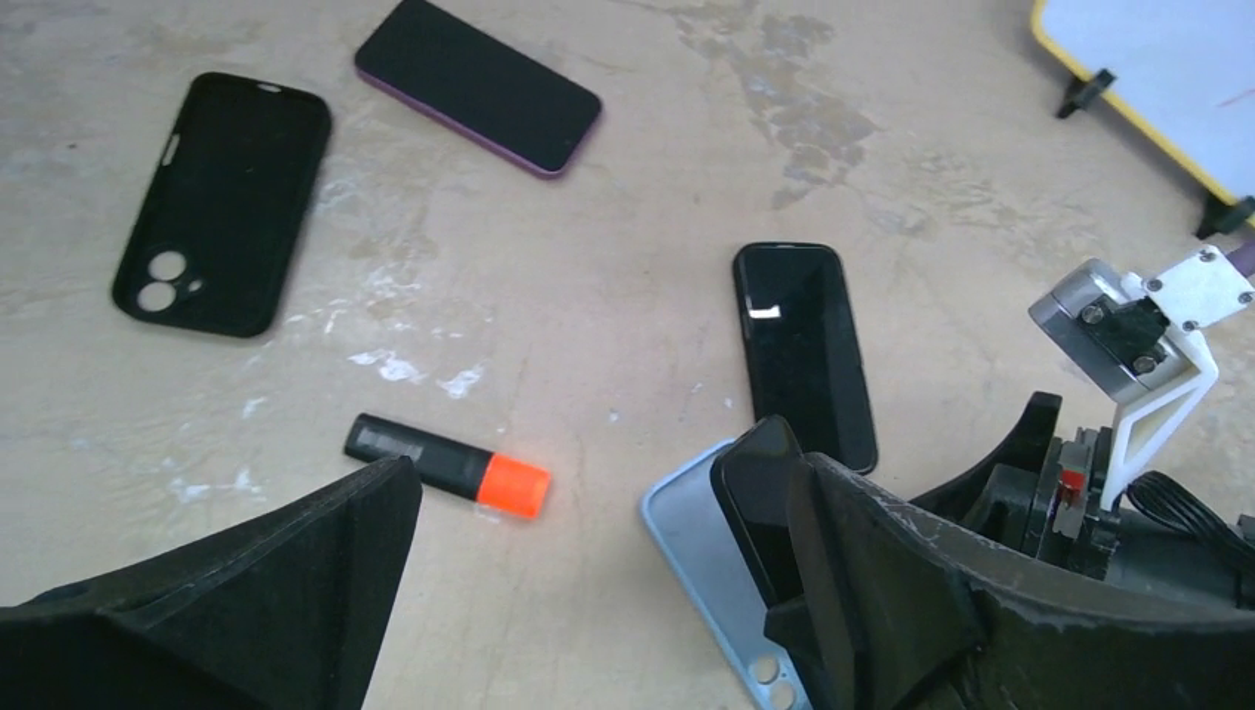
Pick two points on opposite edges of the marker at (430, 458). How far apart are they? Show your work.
Real size ≈ 10.4 cm
Opposite edges: (350, 432), (544, 497)
Size in pixels = √((544 - 350)² + (497 - 432)²) = 205 px
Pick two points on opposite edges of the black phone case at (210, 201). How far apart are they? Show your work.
Real size ≈ 8.0 cm
Opposite edges: (152, 184), (299, 228)
Size in pixels = √((299 - 152)² + (228 - 184)²) = 153 px
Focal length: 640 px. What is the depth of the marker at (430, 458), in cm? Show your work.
Distance = focal length · real size / size in pixels = 640 · 10.4 / 205 = 32.5 cm
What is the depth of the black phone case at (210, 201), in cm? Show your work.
Distance = focal length · real size / size in pixels = 640 · 8.0 / 153 = 33.5 cm
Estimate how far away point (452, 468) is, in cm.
32.6
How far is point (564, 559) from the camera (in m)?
0.34
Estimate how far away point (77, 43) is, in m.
0.36
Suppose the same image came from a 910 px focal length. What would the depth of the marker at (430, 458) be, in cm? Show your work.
Distance = focal length · real size / size in pixels = 910 · 10.4 / 205 = 46.2 cm
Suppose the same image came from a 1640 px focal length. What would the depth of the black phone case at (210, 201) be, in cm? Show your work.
Distance = focal length · real size / size in pixels = 1640 · 8.0 / 153 = 85.8 cm
